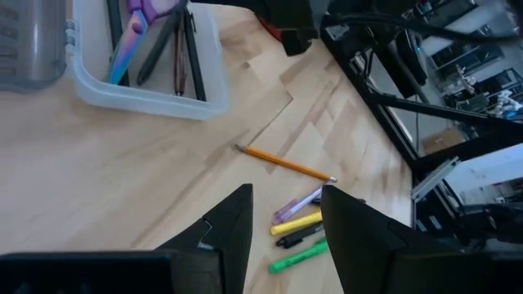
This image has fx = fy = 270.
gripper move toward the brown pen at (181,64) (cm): 9.9 to the left, 4.4 up, 19.7 forward
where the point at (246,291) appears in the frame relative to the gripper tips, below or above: below
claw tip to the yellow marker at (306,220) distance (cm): 21.9
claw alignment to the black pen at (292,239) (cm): 2.2 to the right, 13.7 down
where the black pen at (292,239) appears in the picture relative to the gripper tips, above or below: below
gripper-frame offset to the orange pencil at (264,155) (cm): 1.0 to the left, 6.0 down, 20.1 forward
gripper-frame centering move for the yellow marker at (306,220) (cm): 4.0 to the right, 13.2 down
